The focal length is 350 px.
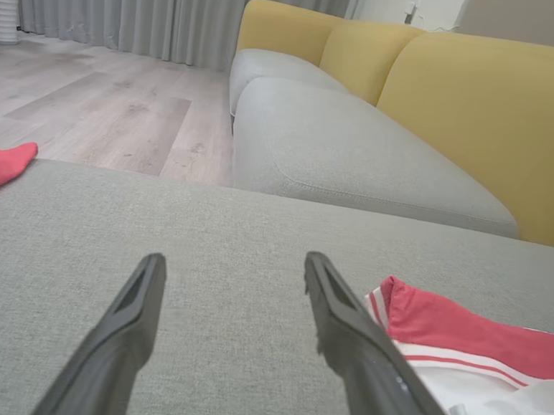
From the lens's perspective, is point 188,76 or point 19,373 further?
point 188,76

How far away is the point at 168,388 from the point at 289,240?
205mm

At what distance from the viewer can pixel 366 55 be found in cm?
189.7

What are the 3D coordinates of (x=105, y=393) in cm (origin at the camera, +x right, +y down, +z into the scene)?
(-3.1, 3.4, 5.8)

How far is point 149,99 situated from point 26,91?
66.3 centimetres

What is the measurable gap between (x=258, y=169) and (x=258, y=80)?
867mm

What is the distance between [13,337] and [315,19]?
288.4cm

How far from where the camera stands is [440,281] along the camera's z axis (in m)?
0.374

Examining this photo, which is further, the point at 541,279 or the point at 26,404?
the point at 541,279

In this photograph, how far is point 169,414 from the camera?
186 mm

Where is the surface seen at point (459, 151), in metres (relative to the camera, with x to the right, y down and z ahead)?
(0.518, -0.158, 1.079)

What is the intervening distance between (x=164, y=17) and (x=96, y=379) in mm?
3859

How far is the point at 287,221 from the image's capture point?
16.35 inches

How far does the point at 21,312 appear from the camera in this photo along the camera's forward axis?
0.213 m

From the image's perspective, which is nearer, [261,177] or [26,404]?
[26,404]

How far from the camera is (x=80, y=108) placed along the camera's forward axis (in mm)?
1681

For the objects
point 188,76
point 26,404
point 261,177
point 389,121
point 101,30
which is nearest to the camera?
point 26,404

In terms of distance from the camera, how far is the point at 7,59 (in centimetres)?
217.1

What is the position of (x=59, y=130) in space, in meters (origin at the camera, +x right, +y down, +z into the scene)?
(-0.920, -0.334, 1.404)

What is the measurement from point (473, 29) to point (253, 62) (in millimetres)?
1035

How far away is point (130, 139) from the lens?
4.919ft

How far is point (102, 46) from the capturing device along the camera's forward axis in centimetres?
331.5

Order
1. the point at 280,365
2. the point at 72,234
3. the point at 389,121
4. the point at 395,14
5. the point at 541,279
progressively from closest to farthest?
the point at 280,365
the point at 72,234
the point at 541,279
the point at 389,121
the point at 395,14
